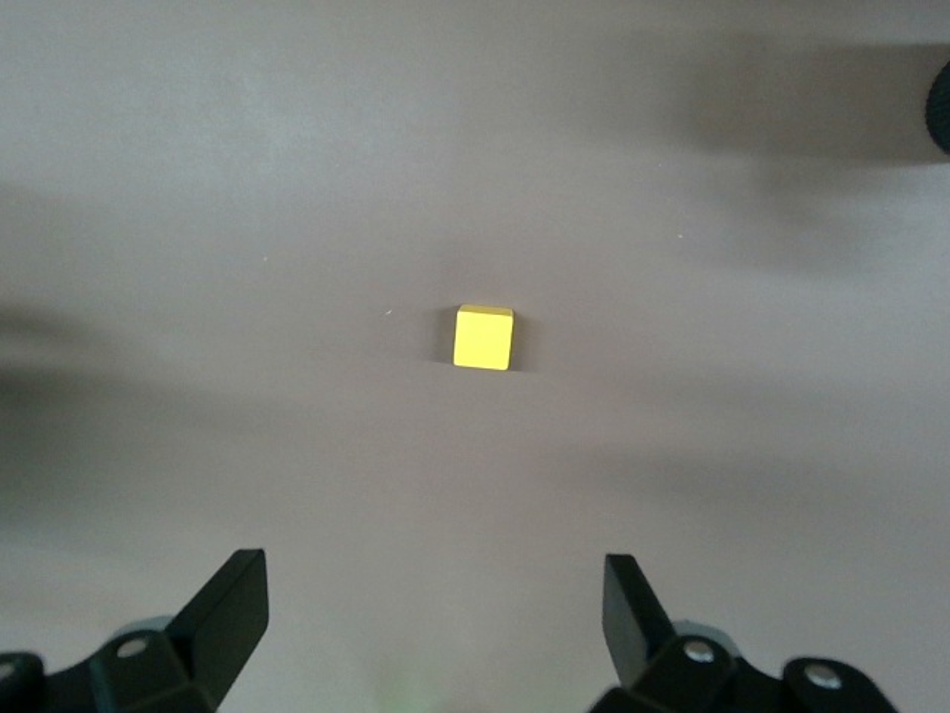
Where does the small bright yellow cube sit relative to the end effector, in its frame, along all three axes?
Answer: Right by 2 cm, up by 5 cm and forward by 36 cm
